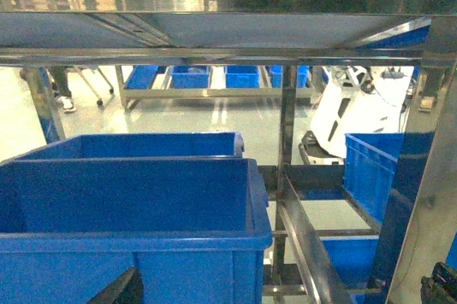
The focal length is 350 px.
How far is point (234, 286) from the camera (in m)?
0.37
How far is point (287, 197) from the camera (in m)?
0.94
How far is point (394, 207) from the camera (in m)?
0.25
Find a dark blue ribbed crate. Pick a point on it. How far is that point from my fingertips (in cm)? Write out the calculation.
Where the fingertips would meet: at (287, 271), depth ≈ 10.0 cm
Dark blue ribbed crate: at (179, 144), depth ≈ 99.3 cm
Forward = object depth - fingertip depth = 99.3 - 10.0 = 89.3 cm
Right of the fingertips ≈ -23.2 cm
Down from the fingertips ≈ -16.3 cm
Straight-line distance = √(forward² + right² + down²) = √(89.3² + (-23.2)² + (-16.3)²) = 93.7 cm
